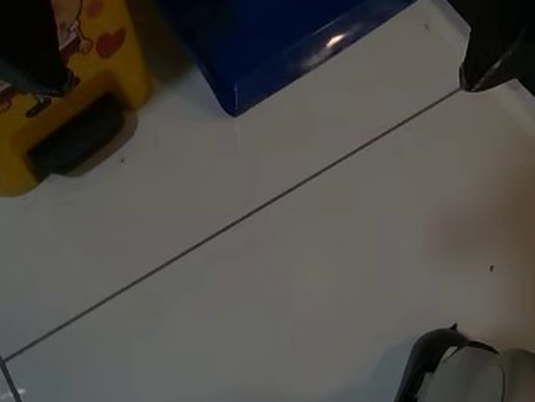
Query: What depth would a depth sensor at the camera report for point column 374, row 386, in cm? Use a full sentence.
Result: In this image, the depth of point column 374, row 386 is roughly 61.2 cm.
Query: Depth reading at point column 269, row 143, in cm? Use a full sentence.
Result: From the look of it, point column 269, row 143 is 71.3 cm from the camera.
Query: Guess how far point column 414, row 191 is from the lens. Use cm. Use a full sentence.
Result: Point column 414, row 191 appears at a camera distance of 68.5 cm.
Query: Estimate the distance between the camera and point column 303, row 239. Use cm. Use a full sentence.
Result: Measured from the camera, point column 303, row 239 is 67.2 cm away.
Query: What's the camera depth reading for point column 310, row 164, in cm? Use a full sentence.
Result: The distance between the lens and point column 310, row 164 is 70.2 cm.
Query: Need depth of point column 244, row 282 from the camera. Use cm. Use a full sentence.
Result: The distance from the camera to point column 244, row 282 is 65.9 cm.
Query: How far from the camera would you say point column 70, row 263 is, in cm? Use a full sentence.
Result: The range from the camera to point column 70, row 263 is 67.2 cm.
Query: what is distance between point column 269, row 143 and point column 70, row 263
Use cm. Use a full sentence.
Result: From point column 269, row 143 to point column 70, row 263 it is 23.2 cm.
